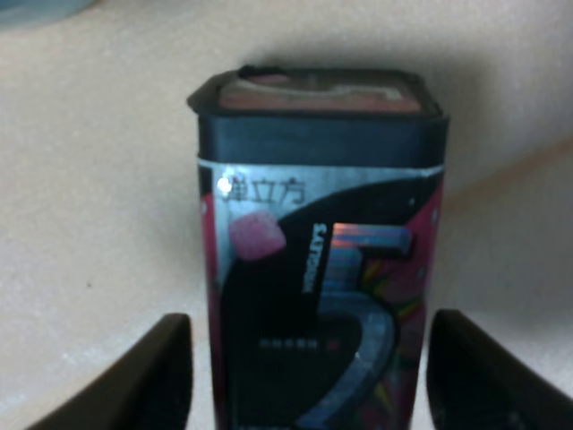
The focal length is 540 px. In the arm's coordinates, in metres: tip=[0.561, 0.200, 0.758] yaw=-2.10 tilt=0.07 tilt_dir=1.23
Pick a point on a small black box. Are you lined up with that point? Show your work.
Small black box: at (318, 270)
Where the gripper would land: (306, 350)
Error right in the picture ≈ 0.003 m
Error up in the picture ≈ 0.028 m
Picture right, in the arm's axes = (cos(yaw), sin(yaw)) = (cos(-2.10), sin(-2.10)) = (-0.505, -0.863)
Picture up, in the arm's axes = (-sin(yaw), cos(yaw)) = (0.863, -0.505)
Move = error right × picture right + error up × picture up = 0.003 × (-0.505, -0.863) + 0.028 × (0.863, -0.505) = (0.023, -0.017) m
Target = tip + move = (0.561, 0.200) + (0.023, -0.017) = (0.584, 0.183) m
Length of the move = √(0.023² + (-0.017)²) = 0.029 m
Lined up (within 0.02 m)? 0.029 ≥ 0.02, so no
